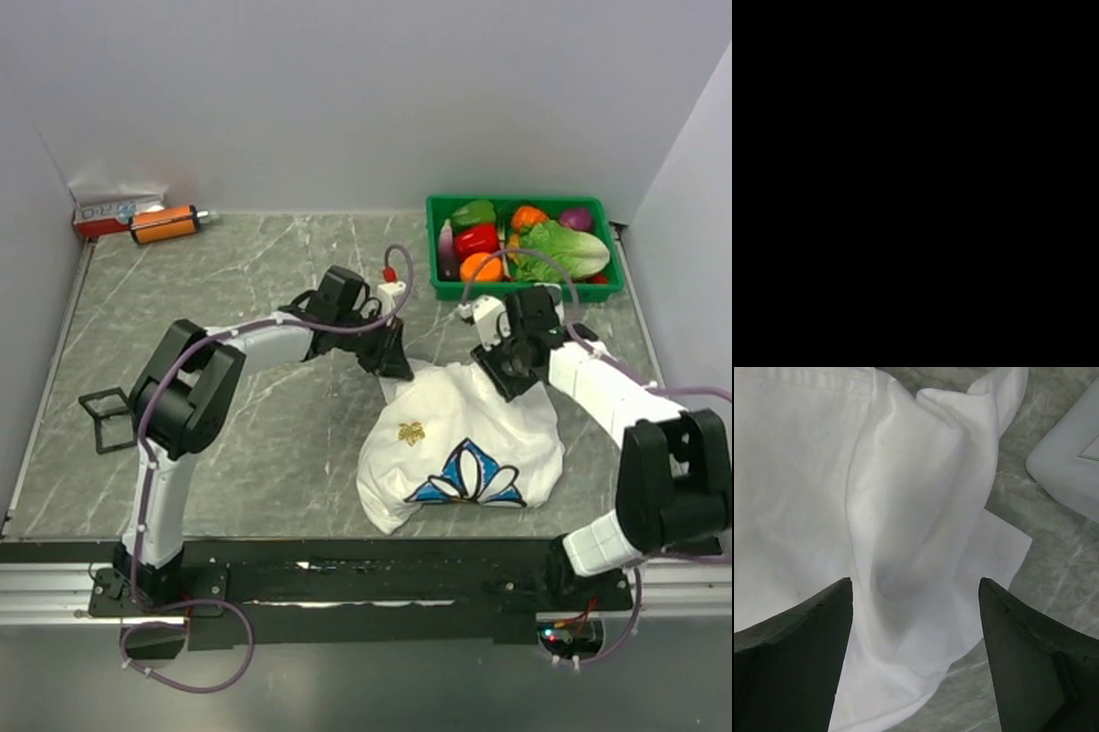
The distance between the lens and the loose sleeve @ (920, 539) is 14.9 cm.
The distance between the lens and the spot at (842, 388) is 13.8 cm.
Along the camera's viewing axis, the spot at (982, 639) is 26.3 cm out.
